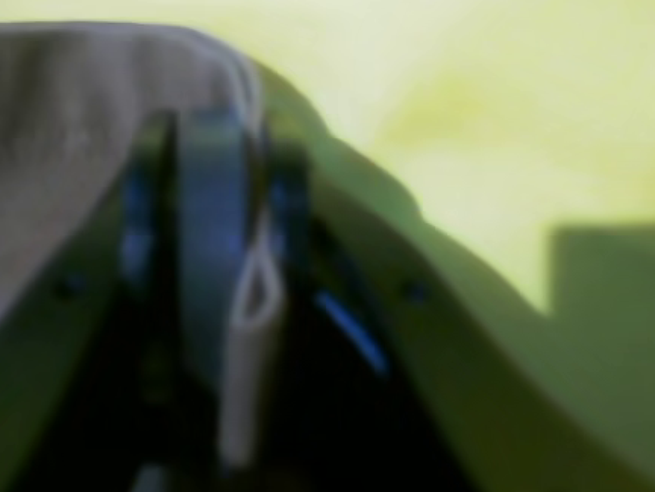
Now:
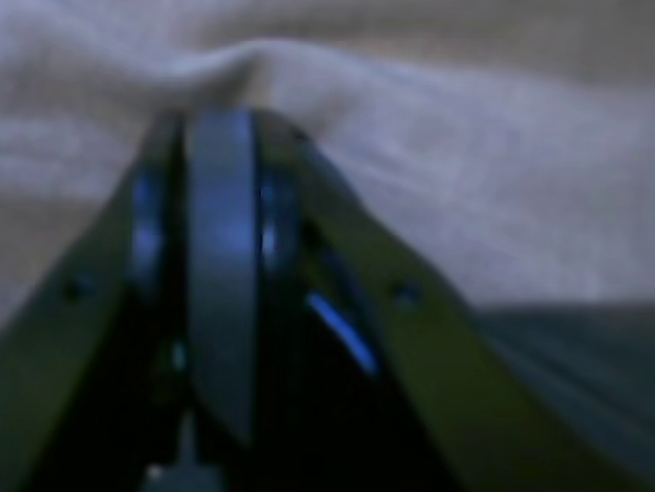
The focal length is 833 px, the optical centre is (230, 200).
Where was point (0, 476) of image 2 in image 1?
on the gripper
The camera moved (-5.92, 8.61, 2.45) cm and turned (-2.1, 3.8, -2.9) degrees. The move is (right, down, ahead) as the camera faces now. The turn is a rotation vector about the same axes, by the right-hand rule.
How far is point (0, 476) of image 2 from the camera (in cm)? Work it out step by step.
Match in image 1: it moves with the camera, so can't triangulate
Depth by eye ≈ 6.0 cm
